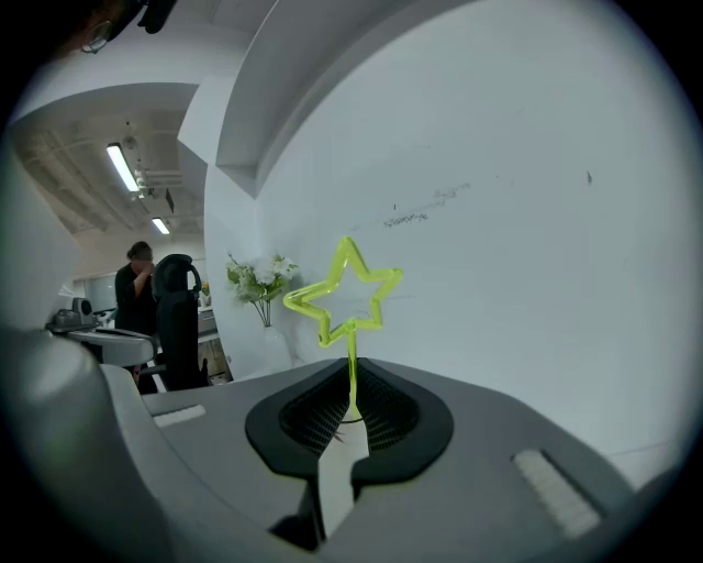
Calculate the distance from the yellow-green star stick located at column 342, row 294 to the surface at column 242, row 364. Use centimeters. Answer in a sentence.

The vector from the yellow-green star stick located at column 342, row 294 to the surface at column 242, row 364 has a length of 53.3 cm.

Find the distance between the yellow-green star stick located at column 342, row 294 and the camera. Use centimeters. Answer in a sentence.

Measured from the camera, the yellow-green star stick located at column 342, row 294 is 25.1 cm away.

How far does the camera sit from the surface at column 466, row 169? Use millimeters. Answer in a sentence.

The distance from the camera to the surface at column 466, row 169 is 113 mm.

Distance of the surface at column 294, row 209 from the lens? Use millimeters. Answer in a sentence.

The distance from the camera to the surface at column 294, row 209 is 328 mm.

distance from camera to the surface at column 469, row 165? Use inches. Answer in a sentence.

The surface at column 469, row 165 is at a depth of 4.3 in.

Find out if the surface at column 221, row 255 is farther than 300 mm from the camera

yes

